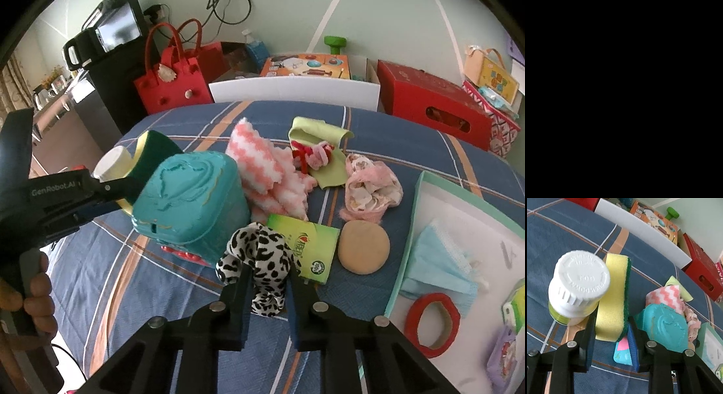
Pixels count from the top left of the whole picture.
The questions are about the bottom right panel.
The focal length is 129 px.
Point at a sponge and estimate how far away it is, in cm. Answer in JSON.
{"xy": [613, 296], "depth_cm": 12.5}
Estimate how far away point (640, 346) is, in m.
0.077
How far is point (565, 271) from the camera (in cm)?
9.9
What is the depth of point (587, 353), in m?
0.072
